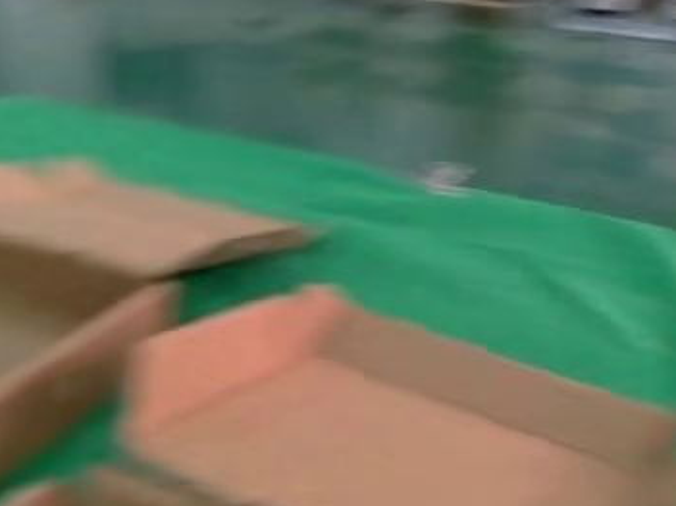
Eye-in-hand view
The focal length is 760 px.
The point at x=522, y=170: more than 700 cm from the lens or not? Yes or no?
no
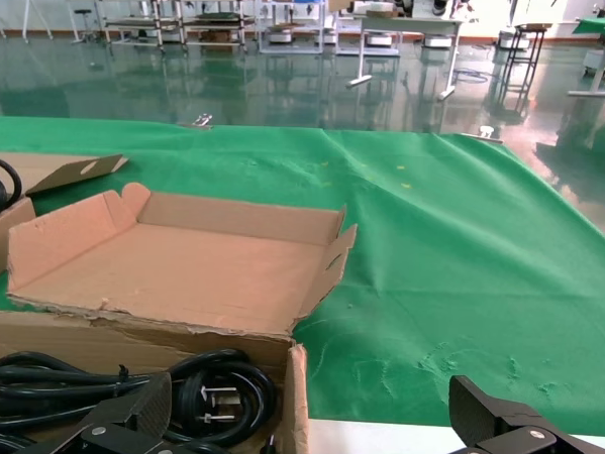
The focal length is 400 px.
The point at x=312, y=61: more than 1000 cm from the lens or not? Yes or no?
no
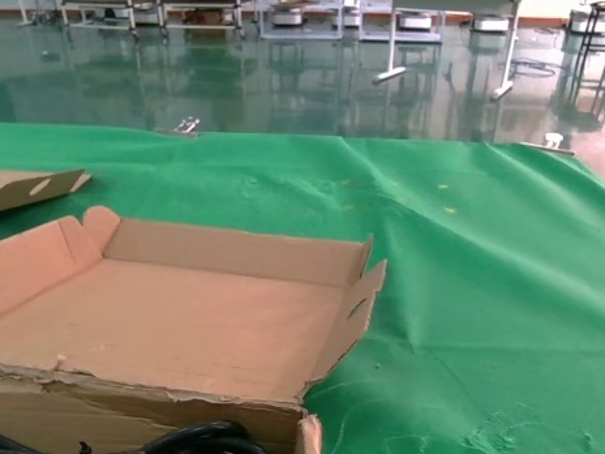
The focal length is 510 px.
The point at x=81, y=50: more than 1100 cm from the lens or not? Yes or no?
no
